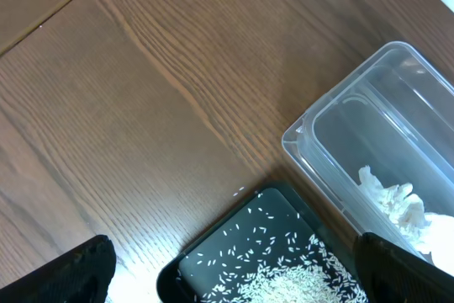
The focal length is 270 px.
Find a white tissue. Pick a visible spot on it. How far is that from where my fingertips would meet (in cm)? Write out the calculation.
Where the fingertips would meet: pixel (229, 249), depth ~ 9.5 cm
White tissue: pixel (433, 231), depth ~ 29.7 cm
Ahead = object depth - fingertip depth = 29.7 - 9.5 = 20.2 cm
Right of the fingertips ~ 22.2 cm
Down from the fingertips ~ 5.3 cm
Total distance = sqrt(ahead**2 + right**2 + down**2) = sqrt(20.2**2 + 22.2**2 + 5.3**2) = 30.5 cm
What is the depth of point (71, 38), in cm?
37.5
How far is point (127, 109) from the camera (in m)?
0.36
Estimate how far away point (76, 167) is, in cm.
35.3
